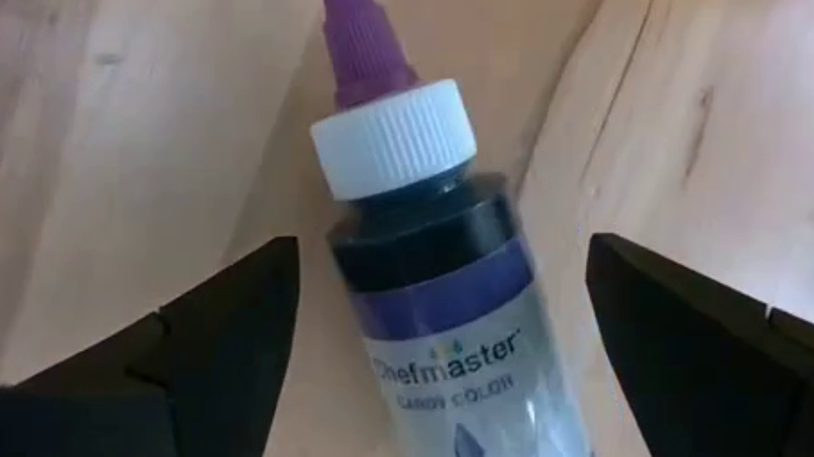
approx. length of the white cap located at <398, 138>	1.0 inches
